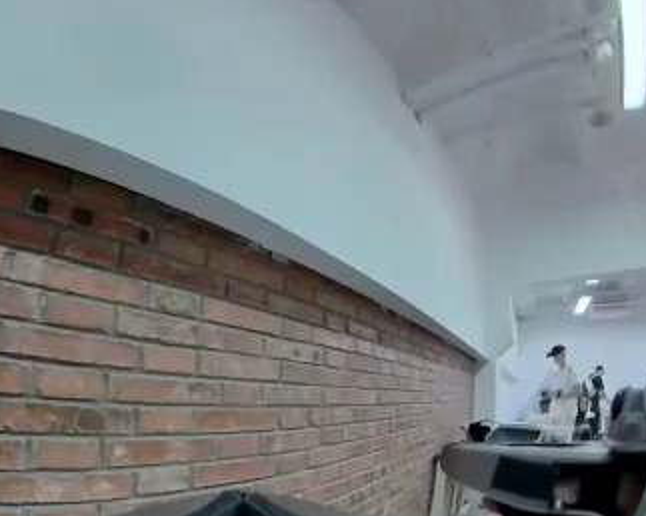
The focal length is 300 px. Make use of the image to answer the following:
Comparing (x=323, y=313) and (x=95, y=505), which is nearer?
(x=95, y=505)

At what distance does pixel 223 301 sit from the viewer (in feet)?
2.08

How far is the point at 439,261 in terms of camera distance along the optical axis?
1595 mm

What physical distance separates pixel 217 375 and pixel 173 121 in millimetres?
498

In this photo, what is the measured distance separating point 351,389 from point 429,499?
4.031 feet

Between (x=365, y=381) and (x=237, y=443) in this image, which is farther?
(x=365, y=381)

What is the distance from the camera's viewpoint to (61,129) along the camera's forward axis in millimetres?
326

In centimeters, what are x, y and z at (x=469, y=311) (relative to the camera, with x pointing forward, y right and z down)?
(205.4, 100.4, 31.8)

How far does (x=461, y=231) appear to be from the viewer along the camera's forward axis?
2302 millimetres

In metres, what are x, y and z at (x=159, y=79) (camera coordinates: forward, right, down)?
(0.485, -0.268, -0.342)

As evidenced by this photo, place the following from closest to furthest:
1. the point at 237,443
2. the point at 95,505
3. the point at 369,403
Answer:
the point at 95,505 < the point at 237,443 < the point at 369,403

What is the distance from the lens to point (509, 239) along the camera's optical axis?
123.99 inches

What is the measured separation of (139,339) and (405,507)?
4.912ft

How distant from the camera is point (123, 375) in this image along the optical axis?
0.41 meters

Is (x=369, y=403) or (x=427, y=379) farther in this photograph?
(x=427, y=379)

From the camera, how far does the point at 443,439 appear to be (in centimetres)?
173.1

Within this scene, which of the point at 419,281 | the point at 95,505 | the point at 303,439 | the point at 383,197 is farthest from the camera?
the point at 419,281

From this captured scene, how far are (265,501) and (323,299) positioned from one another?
0.86 metres

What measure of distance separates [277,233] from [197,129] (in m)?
0.26

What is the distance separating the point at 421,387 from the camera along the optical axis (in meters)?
1.49

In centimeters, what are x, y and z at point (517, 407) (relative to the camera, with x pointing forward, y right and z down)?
(309.9, 233.9, 153.7)

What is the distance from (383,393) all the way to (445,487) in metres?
1.30

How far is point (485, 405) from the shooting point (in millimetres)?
2540
